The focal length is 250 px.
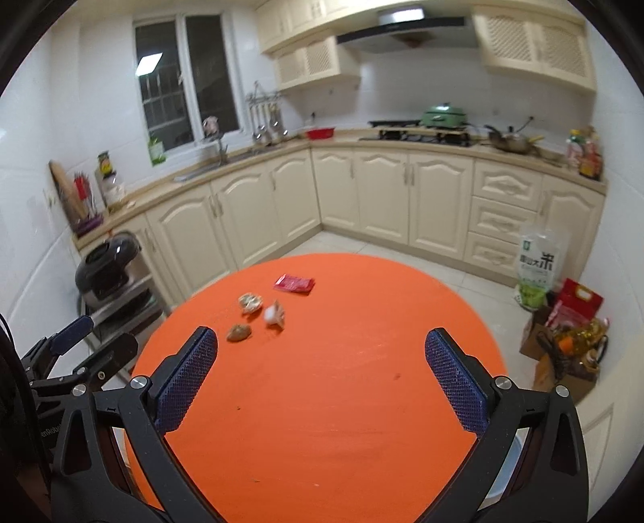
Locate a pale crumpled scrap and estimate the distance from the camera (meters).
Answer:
(250, 302), 0.399 meters

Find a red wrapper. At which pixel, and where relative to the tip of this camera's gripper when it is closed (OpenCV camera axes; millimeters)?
[294,284], offset (-47, 8, 325)

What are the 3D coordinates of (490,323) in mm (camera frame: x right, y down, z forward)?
(931, 342, 1081)

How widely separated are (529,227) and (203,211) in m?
1.874

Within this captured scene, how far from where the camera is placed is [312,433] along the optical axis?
22.5 centimetres

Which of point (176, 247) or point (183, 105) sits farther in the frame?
point (183, 105)

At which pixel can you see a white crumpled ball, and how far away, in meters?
[273, 314], 0.370 meters

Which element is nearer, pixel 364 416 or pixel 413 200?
pixel 364 416

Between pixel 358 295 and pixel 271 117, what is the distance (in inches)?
87.74

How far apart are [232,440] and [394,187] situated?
157.0 centimetres

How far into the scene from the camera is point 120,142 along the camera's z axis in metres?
1.233

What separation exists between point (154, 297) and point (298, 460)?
2.402ft

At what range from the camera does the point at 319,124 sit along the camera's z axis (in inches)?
87.70

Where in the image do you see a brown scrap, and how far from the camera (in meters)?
(238,332), 0.352 meters

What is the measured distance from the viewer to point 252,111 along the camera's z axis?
75.69 inches

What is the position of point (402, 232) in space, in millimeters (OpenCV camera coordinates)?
(579, -191, 1648)

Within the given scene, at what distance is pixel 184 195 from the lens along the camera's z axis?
4.069ft

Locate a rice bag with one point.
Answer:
(539,266)

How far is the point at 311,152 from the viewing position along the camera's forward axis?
1815mm

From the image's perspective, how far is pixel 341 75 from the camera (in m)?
1.581

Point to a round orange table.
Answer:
(342, 382)

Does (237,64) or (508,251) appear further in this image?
(237,64)

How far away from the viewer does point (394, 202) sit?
1.568 m
